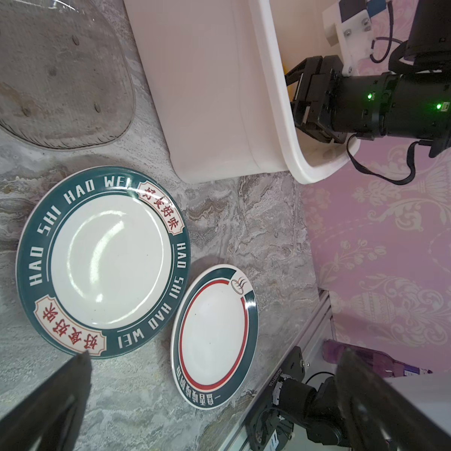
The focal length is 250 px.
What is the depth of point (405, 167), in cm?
53.2
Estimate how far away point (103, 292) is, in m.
0.26
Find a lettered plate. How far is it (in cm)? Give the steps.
Location: (105, 256)
Opposite edges: (19, 244), (186, 279)
Size in the image = √((186 − 19)² + (279 − 244)²) = 171 px
Physical size ≈ 17.7 cm
Distance from the camera = focal length × physical size / size in the image = 250 × 17.7 / 171 = 25.9 cm
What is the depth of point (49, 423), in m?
0.07
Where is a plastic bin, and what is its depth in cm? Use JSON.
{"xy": [215, 60], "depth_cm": 23.2}
